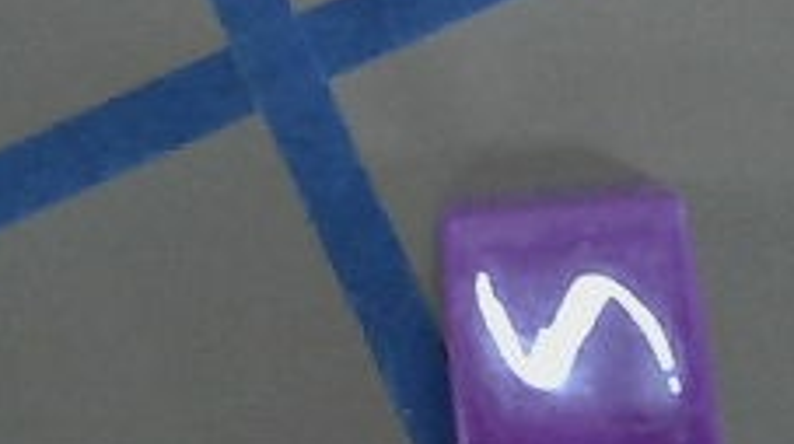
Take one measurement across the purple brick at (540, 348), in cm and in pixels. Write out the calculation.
Physical size: about 3.1 cm
Edge pixels: (450, 358), (707, 332)
Apparent size = sqrt((707 - 450)^2 + (358 - 332)^2) = 258 px
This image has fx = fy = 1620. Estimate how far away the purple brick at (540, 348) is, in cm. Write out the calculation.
Depth = focal length * physical size / apparent size = 1620 * 3.1 / 258 = 19.5 cm
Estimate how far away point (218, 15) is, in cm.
22.3
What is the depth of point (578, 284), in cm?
19.8
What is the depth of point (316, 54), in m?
0.223
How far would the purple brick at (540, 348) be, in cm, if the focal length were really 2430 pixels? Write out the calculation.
Depth = focal length * physical size / apparent size = 2430 * 3.1 / 258 = 29.2 cm
